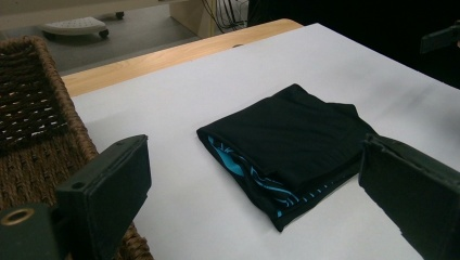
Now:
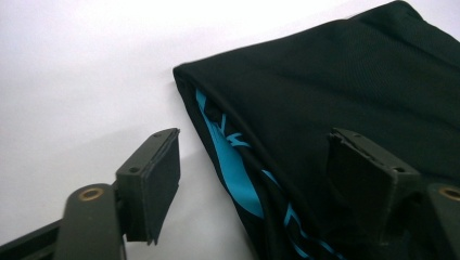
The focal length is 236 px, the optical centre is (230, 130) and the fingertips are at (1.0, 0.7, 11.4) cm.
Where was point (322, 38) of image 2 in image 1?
[259, 107]
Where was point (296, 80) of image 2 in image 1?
[249, 125]
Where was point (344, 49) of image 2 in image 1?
[269, 109]
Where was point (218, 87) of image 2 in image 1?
[217, 132]
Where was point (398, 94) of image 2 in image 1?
[294, 124]
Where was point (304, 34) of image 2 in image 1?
[251, 106]
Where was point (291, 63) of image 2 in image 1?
[246, 119]
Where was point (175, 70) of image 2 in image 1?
[197, 131]
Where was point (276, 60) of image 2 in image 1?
[240, 119]
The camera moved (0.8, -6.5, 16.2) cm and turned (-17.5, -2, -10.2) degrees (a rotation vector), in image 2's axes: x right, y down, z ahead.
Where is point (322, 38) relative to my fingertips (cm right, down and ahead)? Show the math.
Match in image 1: (259, 107)
Lens distortion: small
With the camera's turn undone = (259, 107) rotated by (17.5, 2, 10.2) degrees = (281, 37)
Disparity in x = 281 - 322 = -41 px
Pixels from centre = 281 - 230 = 51 px
Depth = (focal length * move right - pixels from centre * move ahead) / disparity = (236 * 0.8 - 51 * 16.2) / (-41) = (188.8 - 826.2) / (-41) = -637.4 / (-41) = 15.5 cm
Right of the camera = (x - centre x) * depth / focal length = (322 - 230) * 15.5 / 236 = 6.0 cm
Down from the camera = (y - centre y) * depth / focal length = (38 - 130) * 15.5 / 236 = -6.0 cm
Offset = (right, down, depth) - fingertips = (6.0, -6.0, 15.5) - (1.0, 0.7, 11.4) = (5.0, -6.7, 4.1) cm
Between the fingers? no
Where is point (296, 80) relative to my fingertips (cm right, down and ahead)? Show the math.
Match in image 1: (249, 125)
Lens distortion: small
With the camera's turn undone = (249, 125) rotated by (17.5, 2, 10.2) degrees = (266, 55)
Disparity in x = 266 - 296 = -30 px
Pixels from centre = 266 - 230 = 36 px
Depth = (focal length * move right - pixels from centre * move ahead) / disparity = (236 * 0.8 - 36 * 16.2) / (-30) = (188.8 - 583.2) / (-30) = -394.4 / (-30) = 13.1 cm
Right of the camera = (x - centre x) * depth / focal length = (296 - 230) * 13.1 / 236 = 3.7 cm
Down from the camera = (y - centre y) * depth / focal length = (80 - 130) * 13.1 / 236 = -2.8 cm
Offset = (right, down, depth) - fingertips = (3.7, -2.8, 13.1) - (1.0, 0.7, 11.4) = (2.7, -3.5, 1.7) cm
Between the fingers? no
